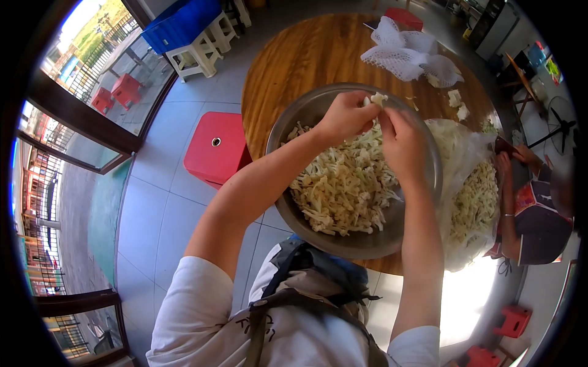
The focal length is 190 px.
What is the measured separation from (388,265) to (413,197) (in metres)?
0.22

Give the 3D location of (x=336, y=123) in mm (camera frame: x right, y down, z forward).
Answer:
(52, -93, 251)

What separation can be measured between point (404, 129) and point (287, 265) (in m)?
0.42

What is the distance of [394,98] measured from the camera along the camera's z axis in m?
0.35

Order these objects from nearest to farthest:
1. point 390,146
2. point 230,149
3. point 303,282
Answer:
1. point 390,146
2. point 303,282
3. point 230,149

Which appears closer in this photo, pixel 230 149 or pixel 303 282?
pixel 303 282

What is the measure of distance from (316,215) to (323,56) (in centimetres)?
51.3

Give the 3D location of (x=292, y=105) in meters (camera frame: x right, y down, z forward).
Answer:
(-0.013, -0.164, 0.344)

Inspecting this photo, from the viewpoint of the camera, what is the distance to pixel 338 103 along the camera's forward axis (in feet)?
0.83

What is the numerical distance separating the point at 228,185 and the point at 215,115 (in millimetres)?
626

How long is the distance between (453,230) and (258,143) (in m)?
0.54

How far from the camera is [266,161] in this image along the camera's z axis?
0.26 metres

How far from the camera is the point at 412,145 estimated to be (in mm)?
213

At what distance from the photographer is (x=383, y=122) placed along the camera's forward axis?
0.841 feet

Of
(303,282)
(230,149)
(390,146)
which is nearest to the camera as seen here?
(390,146)

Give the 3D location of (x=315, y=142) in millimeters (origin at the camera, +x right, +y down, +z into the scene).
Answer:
(23, -66, 263)

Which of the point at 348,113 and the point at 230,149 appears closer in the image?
the point at 348,113

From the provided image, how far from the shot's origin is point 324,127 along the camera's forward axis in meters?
0.26

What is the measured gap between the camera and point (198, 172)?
26.33 inches

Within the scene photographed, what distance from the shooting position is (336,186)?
0.37 m

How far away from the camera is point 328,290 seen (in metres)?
0.40

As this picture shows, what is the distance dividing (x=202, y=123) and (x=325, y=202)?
68.9cm
